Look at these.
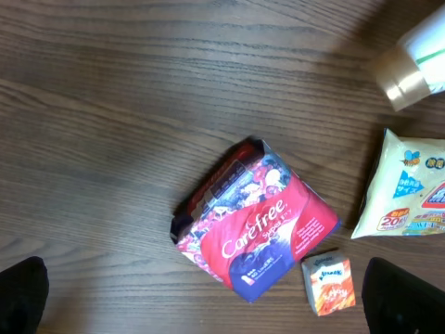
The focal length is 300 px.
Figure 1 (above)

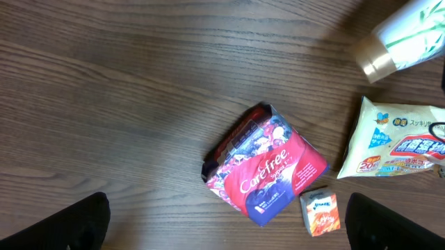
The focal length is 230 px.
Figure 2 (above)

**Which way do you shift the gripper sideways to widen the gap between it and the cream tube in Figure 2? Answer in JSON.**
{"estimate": "left"}

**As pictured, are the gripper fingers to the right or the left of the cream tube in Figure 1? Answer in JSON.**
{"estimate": "left"}

